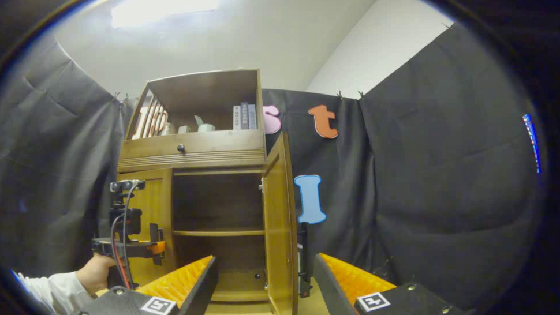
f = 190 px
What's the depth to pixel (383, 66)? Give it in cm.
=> 122.2
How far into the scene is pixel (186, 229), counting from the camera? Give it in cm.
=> 55.5
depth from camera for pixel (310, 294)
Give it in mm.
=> 629
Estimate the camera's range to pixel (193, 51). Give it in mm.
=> 1779
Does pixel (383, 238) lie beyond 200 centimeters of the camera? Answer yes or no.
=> no
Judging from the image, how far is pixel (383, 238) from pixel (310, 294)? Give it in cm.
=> 61.9
